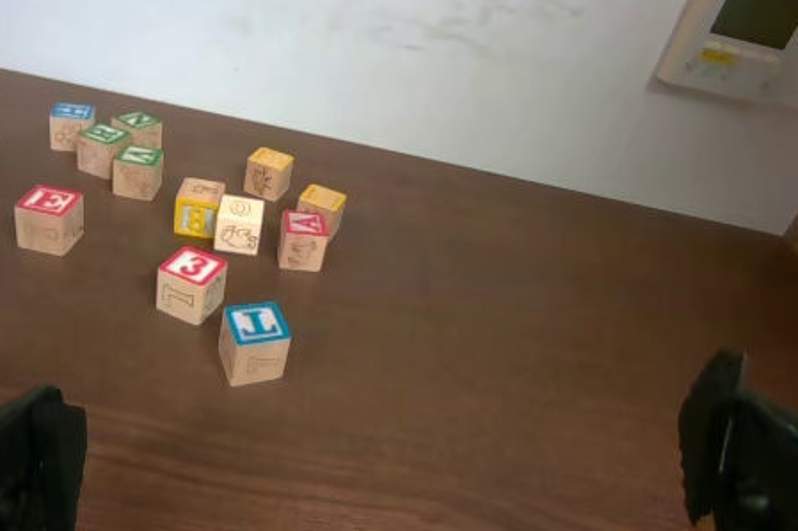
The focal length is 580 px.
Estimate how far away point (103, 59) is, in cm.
58.7
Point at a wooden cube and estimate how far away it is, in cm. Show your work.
Position in the image: (255, 343)
Opposite edges: (250, 304), (258, 380)
Span in the image = √((258 - 250)² + (380 - 304)²) = 76 px
Actual span ≈ 4.1 cm
Depth = focal length · actual span / span in the image = 580 · 4.1 / 76 = 31.3 cm
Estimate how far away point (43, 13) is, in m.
0.56
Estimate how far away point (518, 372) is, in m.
0.37
